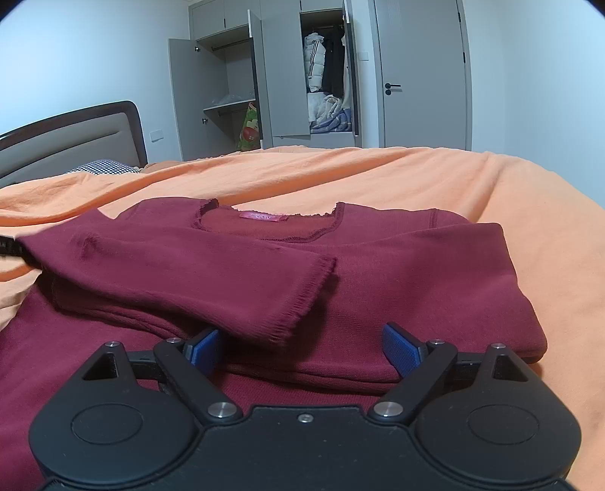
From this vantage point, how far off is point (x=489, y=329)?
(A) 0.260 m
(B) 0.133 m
B
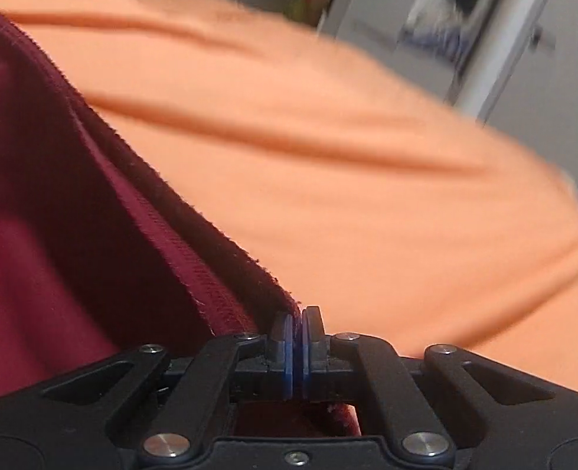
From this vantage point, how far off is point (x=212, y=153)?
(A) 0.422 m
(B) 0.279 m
A
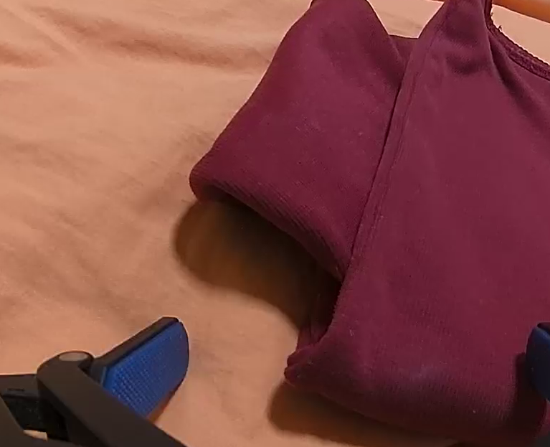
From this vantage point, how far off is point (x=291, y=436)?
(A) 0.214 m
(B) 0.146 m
B
